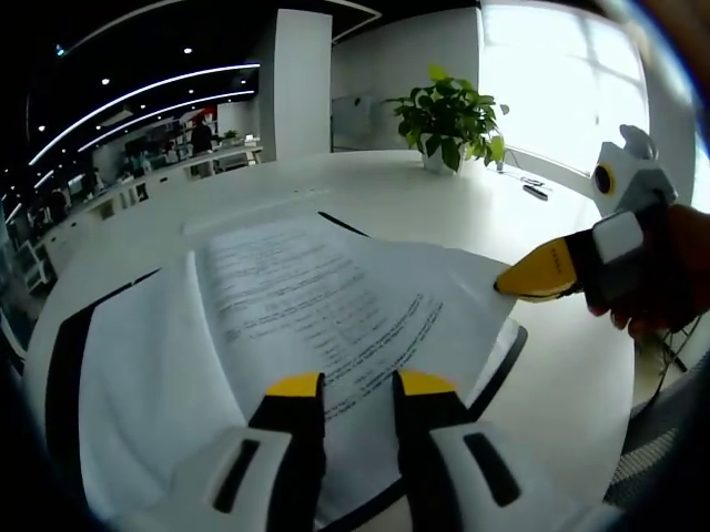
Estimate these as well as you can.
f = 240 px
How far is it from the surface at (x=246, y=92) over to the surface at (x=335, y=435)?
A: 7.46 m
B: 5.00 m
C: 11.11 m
A
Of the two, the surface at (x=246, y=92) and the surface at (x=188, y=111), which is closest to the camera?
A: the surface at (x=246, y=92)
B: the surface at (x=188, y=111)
B
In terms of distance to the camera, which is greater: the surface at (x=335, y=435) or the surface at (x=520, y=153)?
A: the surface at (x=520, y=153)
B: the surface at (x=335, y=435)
A
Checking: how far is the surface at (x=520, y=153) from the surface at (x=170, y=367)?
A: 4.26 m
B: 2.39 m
B
